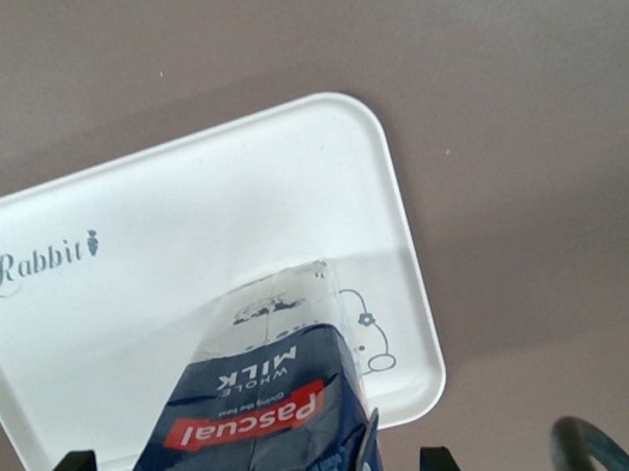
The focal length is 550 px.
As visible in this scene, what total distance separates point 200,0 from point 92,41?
68mm

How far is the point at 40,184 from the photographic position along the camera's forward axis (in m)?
0.331

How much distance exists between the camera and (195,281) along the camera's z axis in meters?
0.342

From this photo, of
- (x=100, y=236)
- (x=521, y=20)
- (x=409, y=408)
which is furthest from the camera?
(x=409, y=408)

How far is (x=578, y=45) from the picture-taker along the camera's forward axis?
1.018 feet

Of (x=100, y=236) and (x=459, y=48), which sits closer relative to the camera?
(x=459, y=48)

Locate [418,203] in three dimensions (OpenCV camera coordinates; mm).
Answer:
(62, -19, 334)

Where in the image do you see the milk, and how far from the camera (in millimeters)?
(263, 461), 157 millimeters

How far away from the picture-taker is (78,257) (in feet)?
1.113

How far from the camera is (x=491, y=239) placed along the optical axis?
13.33 inches

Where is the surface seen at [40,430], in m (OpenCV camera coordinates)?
(-0.193, 0.138, 0.370)

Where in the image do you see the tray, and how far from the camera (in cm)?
(167, 292), 34.4 cm

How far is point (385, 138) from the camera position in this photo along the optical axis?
324mm

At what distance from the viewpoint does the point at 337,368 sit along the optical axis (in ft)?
0.654

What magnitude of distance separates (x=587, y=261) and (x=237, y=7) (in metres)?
0.258

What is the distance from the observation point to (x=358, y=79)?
31.6cm

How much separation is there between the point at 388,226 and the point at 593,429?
0.663ft

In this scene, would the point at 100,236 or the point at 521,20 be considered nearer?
the point at 521,20

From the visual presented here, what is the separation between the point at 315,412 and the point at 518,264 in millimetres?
213
